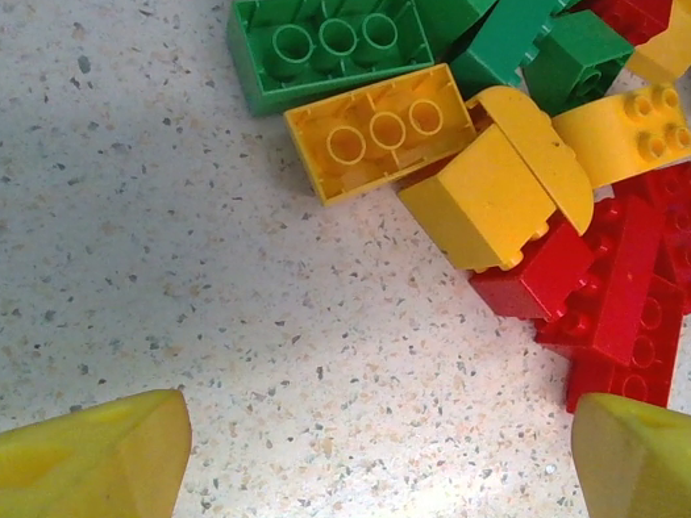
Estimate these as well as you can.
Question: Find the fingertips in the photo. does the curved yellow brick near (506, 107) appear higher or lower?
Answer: Higher.

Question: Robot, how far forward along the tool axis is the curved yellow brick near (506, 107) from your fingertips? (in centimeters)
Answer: 11.2

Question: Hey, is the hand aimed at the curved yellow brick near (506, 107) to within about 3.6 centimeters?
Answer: No.

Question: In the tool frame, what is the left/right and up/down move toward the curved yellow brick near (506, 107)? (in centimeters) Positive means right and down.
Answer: (4.3, -3.0)

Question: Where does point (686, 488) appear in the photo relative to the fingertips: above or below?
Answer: Below.

